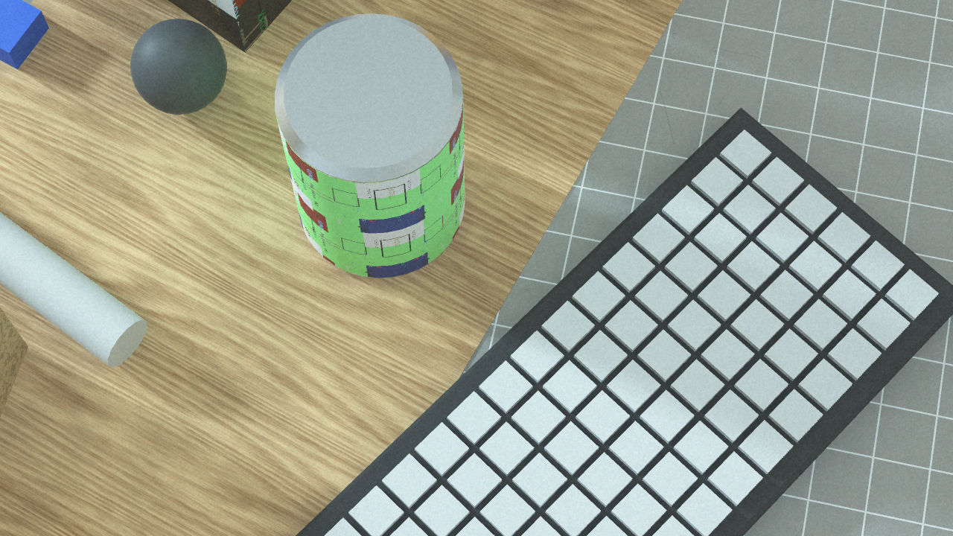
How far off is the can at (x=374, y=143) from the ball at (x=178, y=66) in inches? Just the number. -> 5
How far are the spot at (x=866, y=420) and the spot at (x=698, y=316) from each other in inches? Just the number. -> 3
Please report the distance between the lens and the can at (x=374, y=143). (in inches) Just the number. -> 27
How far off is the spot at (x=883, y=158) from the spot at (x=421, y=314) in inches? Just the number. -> 9
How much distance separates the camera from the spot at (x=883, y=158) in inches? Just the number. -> 32
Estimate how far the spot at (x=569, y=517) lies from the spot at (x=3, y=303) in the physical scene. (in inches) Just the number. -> 10
